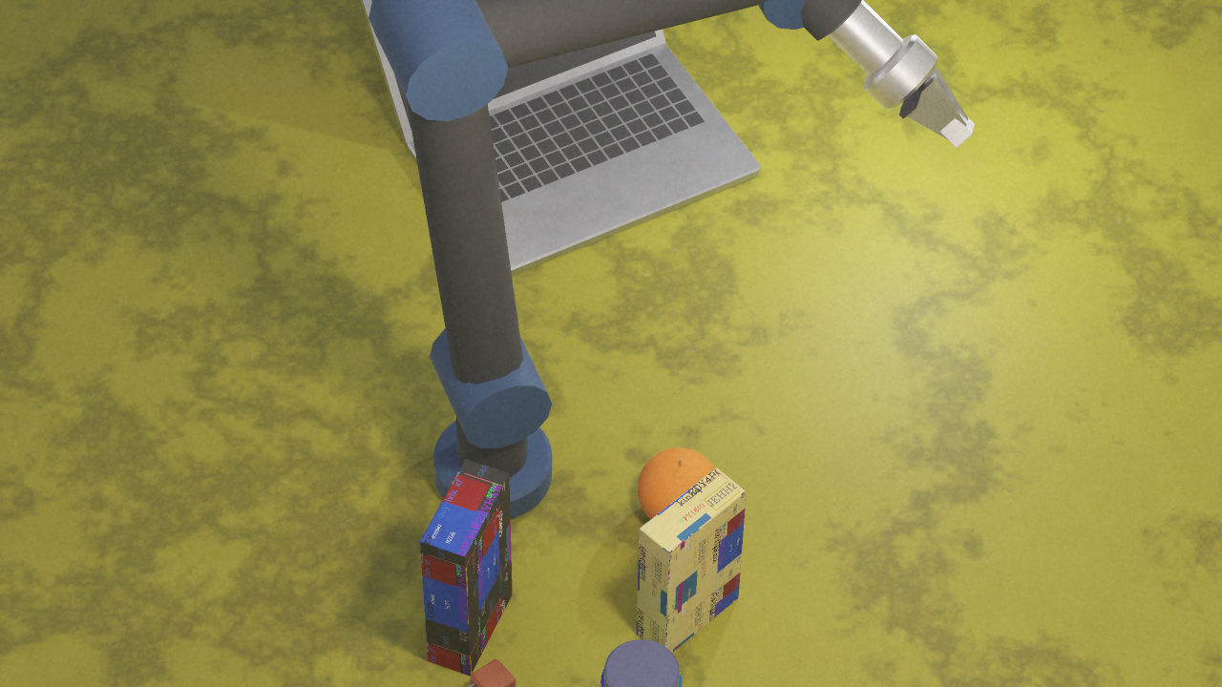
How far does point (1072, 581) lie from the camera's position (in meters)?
2.829

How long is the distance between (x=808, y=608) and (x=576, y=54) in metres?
0.710

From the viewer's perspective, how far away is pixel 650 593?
2.716m

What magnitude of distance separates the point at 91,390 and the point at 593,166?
0.561 meters

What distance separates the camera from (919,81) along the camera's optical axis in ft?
8.978

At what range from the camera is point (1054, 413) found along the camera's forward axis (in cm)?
295.3

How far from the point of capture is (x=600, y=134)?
316.2cm

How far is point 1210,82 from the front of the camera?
323.6 cm

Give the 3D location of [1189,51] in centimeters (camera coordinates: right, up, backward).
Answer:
(61.4, 31.1, -326.5)

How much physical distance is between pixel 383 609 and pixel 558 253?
1.486ft

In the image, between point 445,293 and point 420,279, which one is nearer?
point 445,293

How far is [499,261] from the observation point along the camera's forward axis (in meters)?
2.623

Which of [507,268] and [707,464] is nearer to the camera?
[507,268]

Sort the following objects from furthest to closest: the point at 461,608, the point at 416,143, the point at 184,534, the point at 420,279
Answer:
1. the point at 420,279
2. the point at 184,534
3. the point at 461,608
4. the point at 416,143

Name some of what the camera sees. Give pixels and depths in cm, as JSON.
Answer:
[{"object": "box", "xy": [690, 561], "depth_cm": 268.6}]

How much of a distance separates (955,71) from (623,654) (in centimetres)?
89.0

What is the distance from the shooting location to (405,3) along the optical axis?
7.909ft

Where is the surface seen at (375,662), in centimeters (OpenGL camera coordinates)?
(-21.2, -28.8, -276.5)
